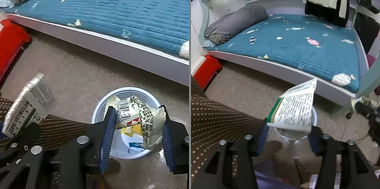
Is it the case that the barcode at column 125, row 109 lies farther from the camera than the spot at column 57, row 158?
Yes.

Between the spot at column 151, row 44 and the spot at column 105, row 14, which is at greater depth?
Looks like the spot at column 105, row 14.

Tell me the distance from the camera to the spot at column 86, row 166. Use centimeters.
The spot at column 86, row 166 sits about 7.5 centimeters away.

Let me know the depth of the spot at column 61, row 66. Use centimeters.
About 110.8 centimeters.

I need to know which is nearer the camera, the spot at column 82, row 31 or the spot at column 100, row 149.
The spot at column 100, row 149 is the nearer one.

